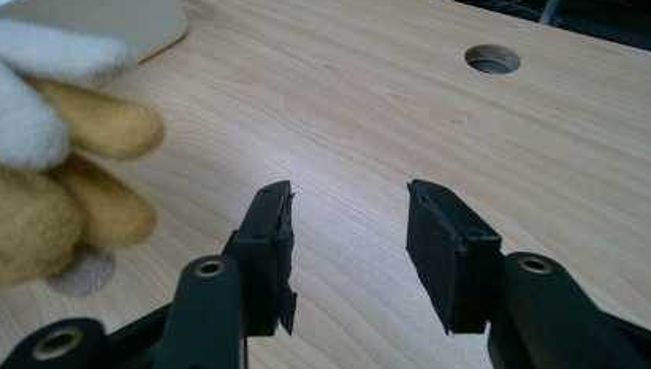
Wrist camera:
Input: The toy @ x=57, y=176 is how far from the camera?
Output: About 12.3 cm from the camera.
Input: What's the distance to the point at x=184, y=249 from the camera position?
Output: It's 21.9 cm away.
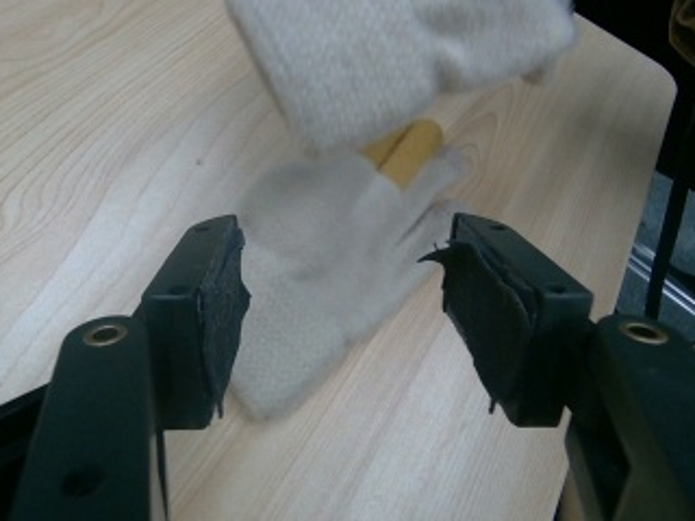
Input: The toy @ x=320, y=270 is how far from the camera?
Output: About 22.7 cm from the camera.
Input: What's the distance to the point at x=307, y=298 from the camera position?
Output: It's 21.2 cm away.
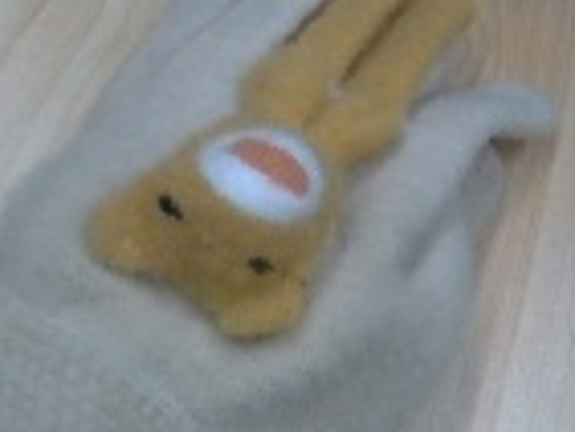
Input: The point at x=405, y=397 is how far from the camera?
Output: About 16.5 cm from the camera.
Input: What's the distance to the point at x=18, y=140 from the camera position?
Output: It's 21.4 cm away.
